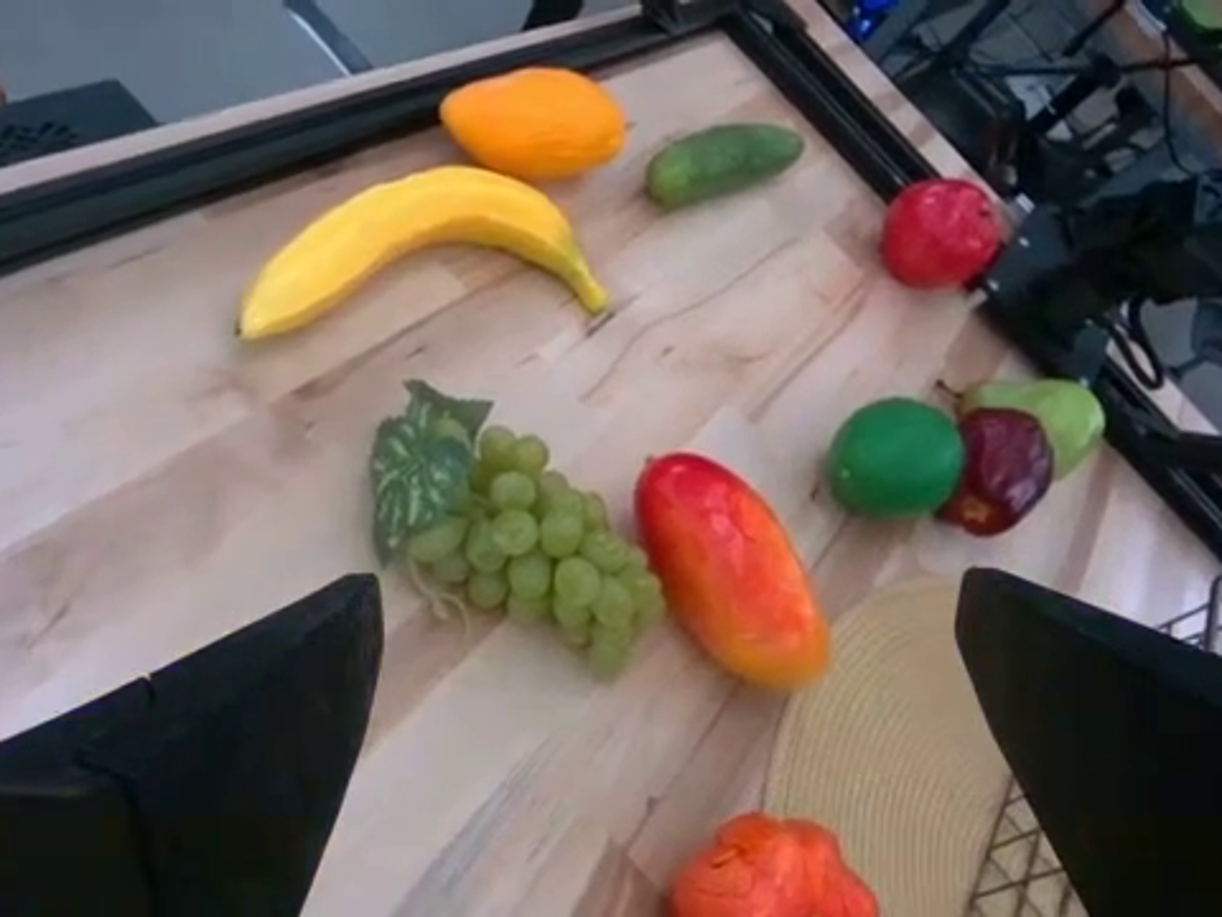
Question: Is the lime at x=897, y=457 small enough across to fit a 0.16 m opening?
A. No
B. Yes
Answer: B. Yes

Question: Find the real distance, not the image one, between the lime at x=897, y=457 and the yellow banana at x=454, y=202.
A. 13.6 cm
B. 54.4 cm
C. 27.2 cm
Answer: C. 27.2 cm

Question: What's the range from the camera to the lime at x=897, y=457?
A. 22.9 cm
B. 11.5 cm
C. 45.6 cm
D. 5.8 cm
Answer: C. 45.6 cm

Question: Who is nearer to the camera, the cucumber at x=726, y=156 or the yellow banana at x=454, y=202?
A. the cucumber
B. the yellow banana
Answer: B. the yellow banana

